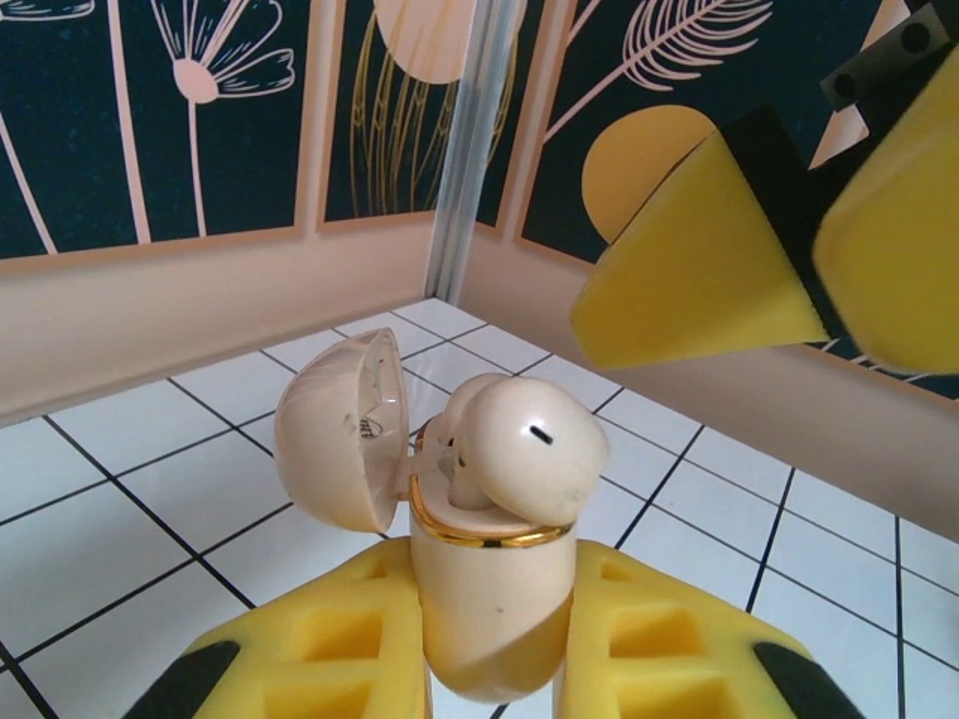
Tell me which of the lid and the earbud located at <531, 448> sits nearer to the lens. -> earbud
